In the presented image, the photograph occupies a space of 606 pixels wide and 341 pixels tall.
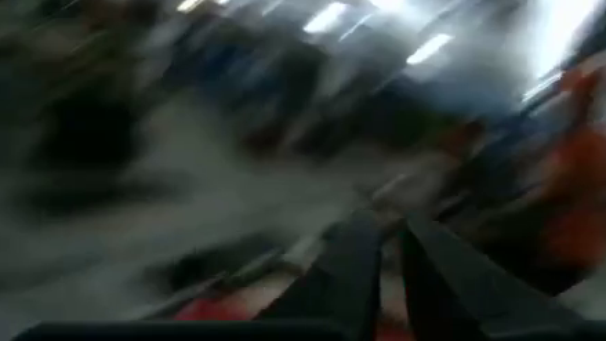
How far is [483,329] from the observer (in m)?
0.06

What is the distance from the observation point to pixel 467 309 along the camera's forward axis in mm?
61

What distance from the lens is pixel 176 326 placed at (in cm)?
3.7

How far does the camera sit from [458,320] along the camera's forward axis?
0.06 metres

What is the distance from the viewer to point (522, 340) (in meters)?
0.05

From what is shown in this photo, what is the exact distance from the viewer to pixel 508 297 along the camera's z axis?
62mm

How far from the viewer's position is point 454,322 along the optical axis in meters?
0.07

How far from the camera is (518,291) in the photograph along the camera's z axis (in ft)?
0.21

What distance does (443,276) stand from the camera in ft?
0.23
